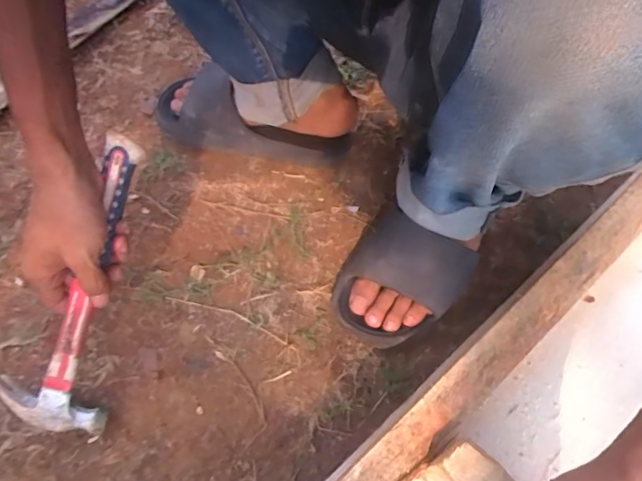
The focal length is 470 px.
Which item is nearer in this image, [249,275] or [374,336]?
[374,336]

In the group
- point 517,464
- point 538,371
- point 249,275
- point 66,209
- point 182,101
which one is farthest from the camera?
point 182,101

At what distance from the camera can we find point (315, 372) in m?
0.477

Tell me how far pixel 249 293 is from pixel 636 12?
43.9 centimetres

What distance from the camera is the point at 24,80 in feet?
1.076

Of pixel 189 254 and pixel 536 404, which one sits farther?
pixel 189 254

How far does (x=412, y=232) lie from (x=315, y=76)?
190 mm

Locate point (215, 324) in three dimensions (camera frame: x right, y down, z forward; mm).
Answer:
(-112, 90, 498)

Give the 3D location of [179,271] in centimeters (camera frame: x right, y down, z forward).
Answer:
(-16.0, 3.6, 53.3)

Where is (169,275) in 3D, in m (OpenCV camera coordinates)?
(-0.170, 0.039, 0.531)

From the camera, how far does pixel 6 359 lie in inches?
19.16

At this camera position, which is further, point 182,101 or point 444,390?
point 182,101

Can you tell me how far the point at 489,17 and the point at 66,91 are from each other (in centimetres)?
31.1

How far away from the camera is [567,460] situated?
16.04 inches

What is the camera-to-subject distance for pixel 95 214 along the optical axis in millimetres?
372

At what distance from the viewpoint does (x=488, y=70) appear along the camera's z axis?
0.580 ft

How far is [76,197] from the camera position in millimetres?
361

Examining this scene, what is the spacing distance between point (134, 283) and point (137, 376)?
0.359 ft

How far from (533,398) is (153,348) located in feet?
1.219

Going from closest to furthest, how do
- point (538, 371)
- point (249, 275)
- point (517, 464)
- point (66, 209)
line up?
point (66, 209), point (517, 464), point (538, 371), point (249, 275)

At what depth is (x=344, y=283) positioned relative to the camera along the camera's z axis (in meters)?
0.493

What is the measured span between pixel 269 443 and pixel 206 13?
405 millimetres

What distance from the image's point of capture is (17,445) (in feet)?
1.435
